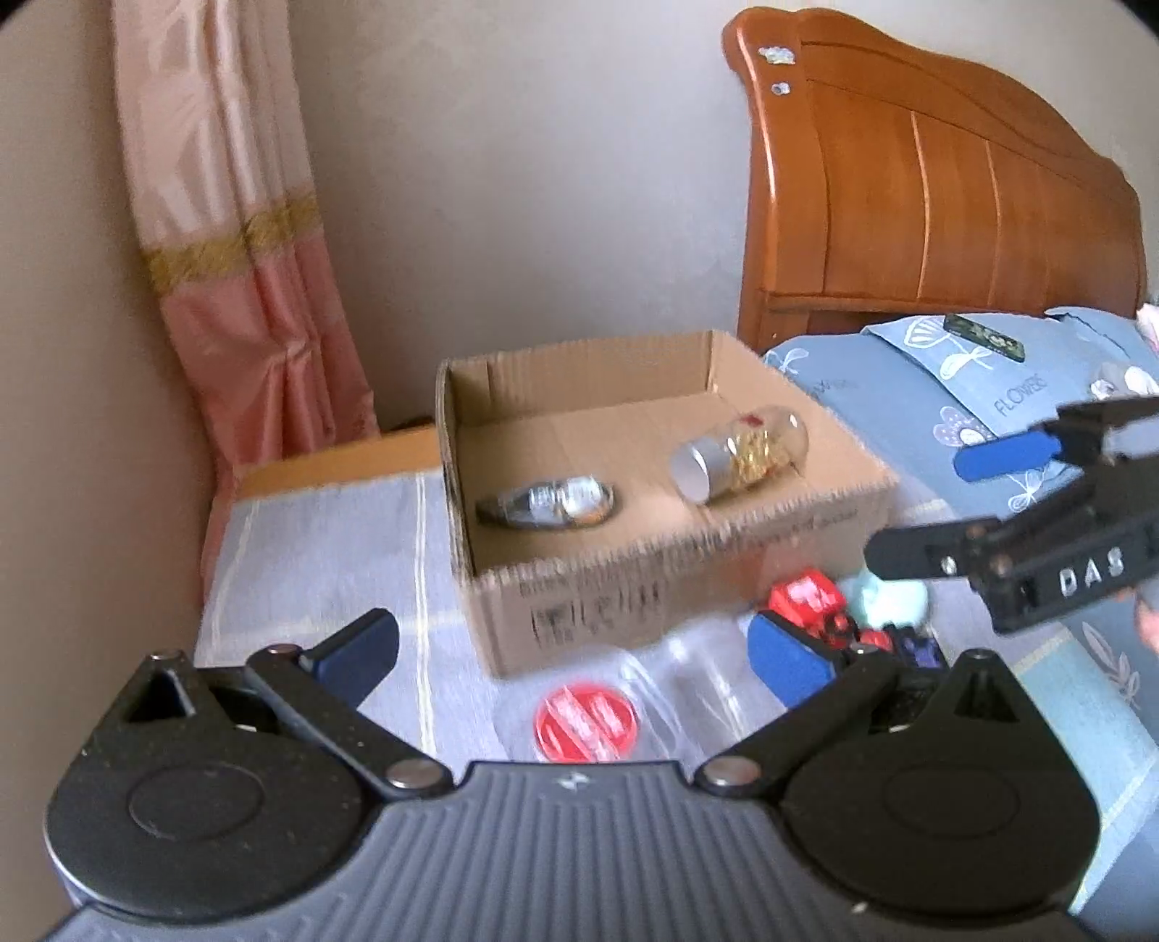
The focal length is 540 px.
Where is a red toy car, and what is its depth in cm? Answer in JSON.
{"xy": [808, 598], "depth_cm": 27.4}
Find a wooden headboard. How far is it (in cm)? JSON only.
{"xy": [928, 196], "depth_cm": 75.8}
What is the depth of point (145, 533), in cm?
47.6
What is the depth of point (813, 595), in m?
0.275
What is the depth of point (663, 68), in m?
0.718
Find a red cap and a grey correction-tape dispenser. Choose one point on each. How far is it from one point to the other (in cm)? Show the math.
Red cap: pixel (587, 722), depth ≈ 21.5 cm
Grey correction-tape dispenser: pixel (551, 502), depth ≈ 34.0 cm
Offset across the image ≈ 9.3 cm
Depth offset = 34.0 - 21.5 = 12.5 cm
Total distance = sqrt(offset across the image^2 + depth offset^2) = sqrt(9.3^2 + 12.5^2) = 15.6 cm
